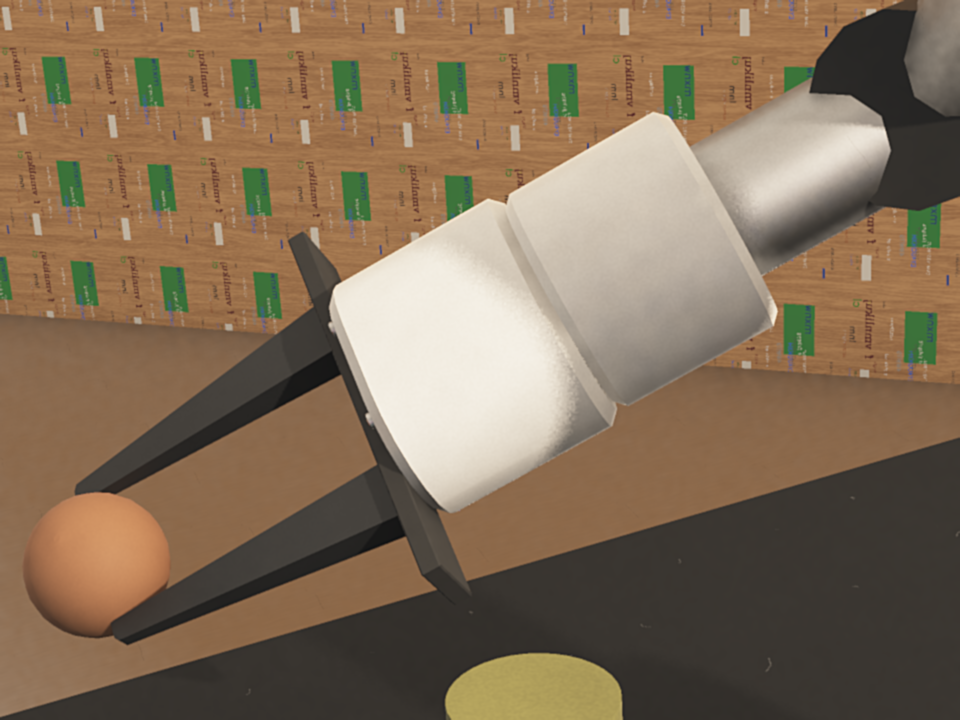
What's the spatial distance between the ball located at (94,562) and the spot at (287,526)? No need to be exact. Roughly 6 cm
how far away is the spot at (885,3) from the spot at (791,200)
No need to be exact. Roughly 243 cm
Along the viewing direction, how far away is the ball located at (94,562)? No need to be exact. Roughly 51 cm
Now find how far the spot at (141,106) is from the spot at (245,642). No need to be exact. Roughly 139 cm
Pick the farther one: the spot at (791,200) or the spot at (245,642). The spot at (245,642)
What is the depth value of the spot at (287,526)? No need to be exact. Roughly 50 cm
